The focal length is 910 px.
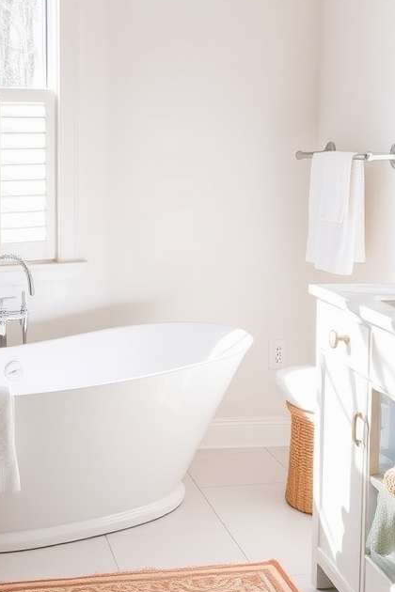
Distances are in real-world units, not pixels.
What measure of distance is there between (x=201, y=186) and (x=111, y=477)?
4.75 ft

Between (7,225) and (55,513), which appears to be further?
(7,225)

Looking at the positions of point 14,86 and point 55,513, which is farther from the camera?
point 14,86

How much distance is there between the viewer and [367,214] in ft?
11.9

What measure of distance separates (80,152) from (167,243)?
559 mm

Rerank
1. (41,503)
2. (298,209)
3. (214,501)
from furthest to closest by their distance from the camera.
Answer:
1. (298,209)
2. (214,501)
3. (41,503)

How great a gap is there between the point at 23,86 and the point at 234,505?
72.3 inches

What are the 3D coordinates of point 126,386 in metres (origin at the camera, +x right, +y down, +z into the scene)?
(-0.23, 0.29, 2.94)

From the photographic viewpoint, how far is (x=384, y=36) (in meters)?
3.48

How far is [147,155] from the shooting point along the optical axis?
3.86 m

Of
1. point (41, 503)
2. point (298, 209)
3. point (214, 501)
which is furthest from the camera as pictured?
point (298, 209)

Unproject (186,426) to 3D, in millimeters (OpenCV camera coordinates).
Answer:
(-42, 455, 3198)

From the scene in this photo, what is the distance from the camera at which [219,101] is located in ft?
12.9

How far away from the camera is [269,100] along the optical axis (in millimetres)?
4005

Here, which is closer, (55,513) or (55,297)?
(55,513)

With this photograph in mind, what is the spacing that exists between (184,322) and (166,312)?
260 mm

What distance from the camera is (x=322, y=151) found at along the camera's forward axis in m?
3.94

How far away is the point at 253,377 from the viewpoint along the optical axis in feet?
13.6

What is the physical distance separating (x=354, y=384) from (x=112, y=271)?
1.63 m

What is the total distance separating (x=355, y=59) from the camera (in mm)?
3718

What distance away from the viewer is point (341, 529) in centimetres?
258

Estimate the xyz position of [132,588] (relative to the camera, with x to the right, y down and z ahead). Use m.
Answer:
(-0.20, 0.88, 2.74)

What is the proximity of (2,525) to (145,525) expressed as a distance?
54 centimetres
